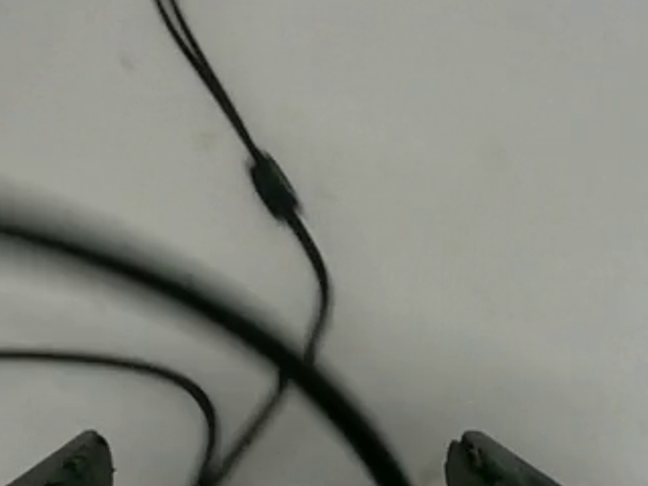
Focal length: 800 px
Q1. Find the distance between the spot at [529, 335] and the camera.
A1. It's 20.0 cm away.

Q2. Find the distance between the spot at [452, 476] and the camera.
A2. It's 14.3 cm away.

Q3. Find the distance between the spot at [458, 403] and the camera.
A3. It's 19.7 cm away.

